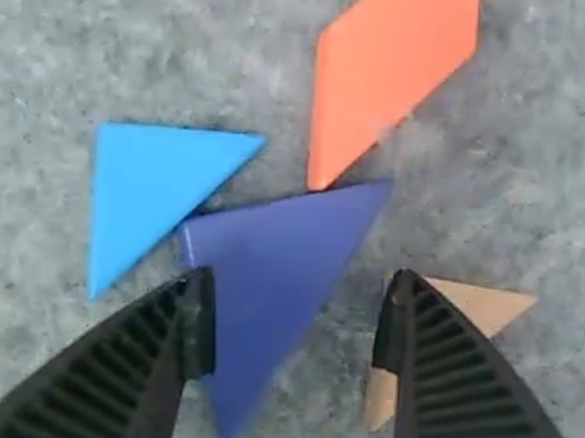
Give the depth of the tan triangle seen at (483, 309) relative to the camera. About 16.3 cm.
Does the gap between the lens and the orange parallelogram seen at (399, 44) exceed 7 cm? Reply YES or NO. YES.
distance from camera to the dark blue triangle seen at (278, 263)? About 14.4 cm.
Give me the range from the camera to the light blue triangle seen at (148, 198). About 13.7 cm.
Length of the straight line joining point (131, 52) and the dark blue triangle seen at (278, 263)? About 5.4 cm.
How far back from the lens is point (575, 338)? About 17.6 cm.
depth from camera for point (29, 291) About 13.8 cm.
